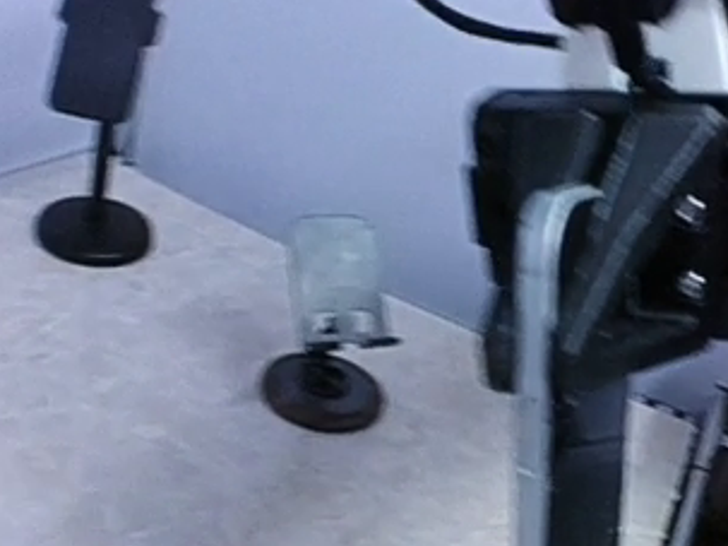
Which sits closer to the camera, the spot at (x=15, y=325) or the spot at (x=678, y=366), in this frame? The spot at (x=15, y=325).
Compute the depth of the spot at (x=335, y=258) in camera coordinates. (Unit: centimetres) 60.6 cm.
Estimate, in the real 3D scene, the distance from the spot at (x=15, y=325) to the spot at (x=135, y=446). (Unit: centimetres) 15.8 cm.
